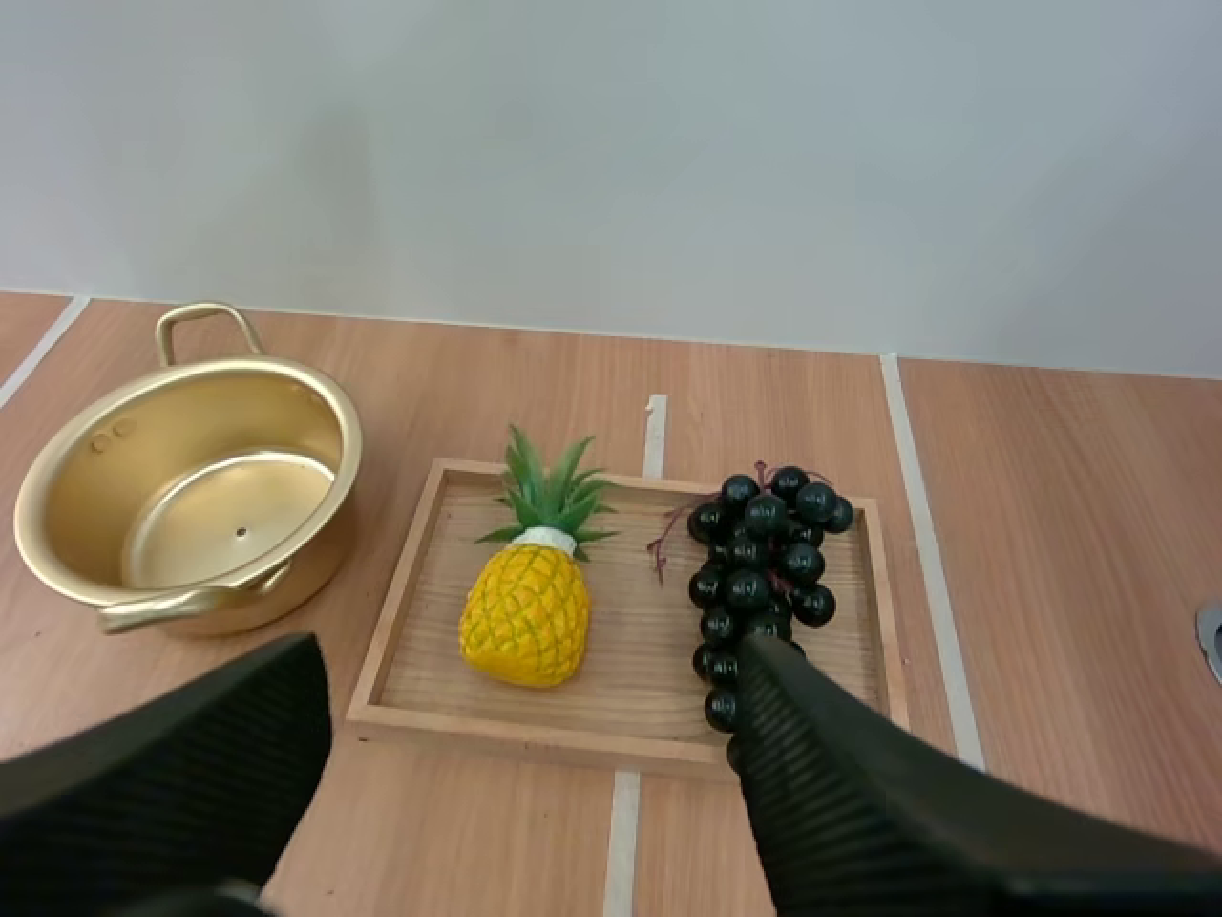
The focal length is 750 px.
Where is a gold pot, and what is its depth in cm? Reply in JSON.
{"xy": [188, 505], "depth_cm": 43.9}
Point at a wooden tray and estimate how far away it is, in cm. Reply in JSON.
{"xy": [631, 711], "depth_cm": 36.5}
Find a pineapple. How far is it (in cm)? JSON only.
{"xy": [524, 625], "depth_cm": 33.2}
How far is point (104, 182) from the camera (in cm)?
49.1
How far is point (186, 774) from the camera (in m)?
0.081
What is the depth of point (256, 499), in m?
0.440
